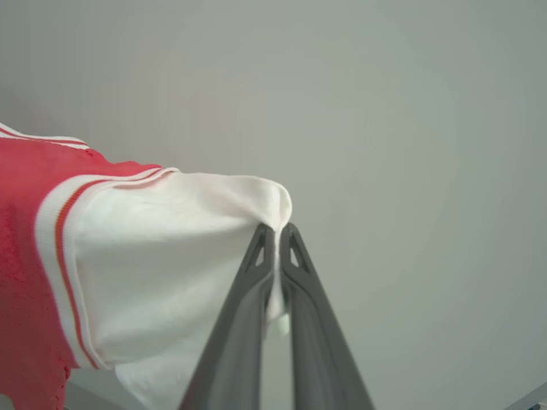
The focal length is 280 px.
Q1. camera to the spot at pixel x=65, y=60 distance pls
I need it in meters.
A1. 0.277 meters

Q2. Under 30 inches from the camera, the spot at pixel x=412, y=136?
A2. yes

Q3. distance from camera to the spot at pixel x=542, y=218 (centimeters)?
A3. 32.8 centimeters

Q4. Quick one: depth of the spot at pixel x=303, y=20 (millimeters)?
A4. 270 millimeters

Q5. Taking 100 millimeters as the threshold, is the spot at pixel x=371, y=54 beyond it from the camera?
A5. yes

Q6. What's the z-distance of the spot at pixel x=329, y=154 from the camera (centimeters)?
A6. 29.6 centimeters

